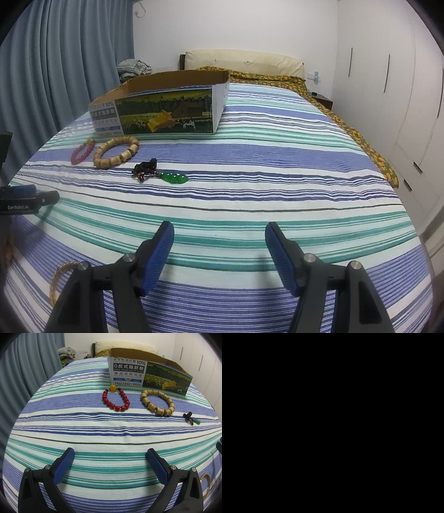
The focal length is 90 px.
Query: Tell which is farther away: the open cardboard box @ x=149, y=374 or the spot at pixel x=50, y=443.
a) the spot at pixel x=50, y=443
b) the open cardboard box @ x=149, y=374
Result: b
Query: Which of the two, the spot at pixel x=78, y=458 or the spot at pixel x=157, y=373, is further from the camera?
a) the spot at pixel x=157, y=373
b) the spot at pixel x=78, y=458
Result: a
Query: Can you see whether the spot at pixel x=47, y=455 or the spot at pixel x=49, y=378 is farther from the camera?
a) the spot at pixel x=49, y=378
b) the spot at pixel x=47, y=455
Result: a
Query: I'm trying to figure out if the spot at pixel x=150, y=451 or the spot at pixel x=60, y=428 is closer to the camera. Which?
a) the spot at pixel x=60, y=428
b) the spot at pixel x=150, y=451
Result: b
